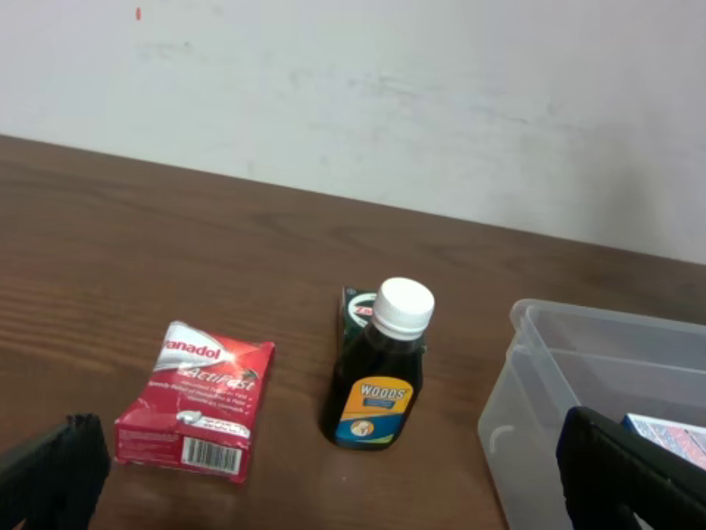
For alignment with the dark bottle, what lateral step should the arm take? I need it in millimetres.
32 to the right
How far must the arm move sideways so the gripper is aligned with the red-and-white Panadol box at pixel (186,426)? I need it in millimetres.
69 to the left
How big is the gap between the gripper tips and the white cap? I need it in millimetres. Just the number.
157
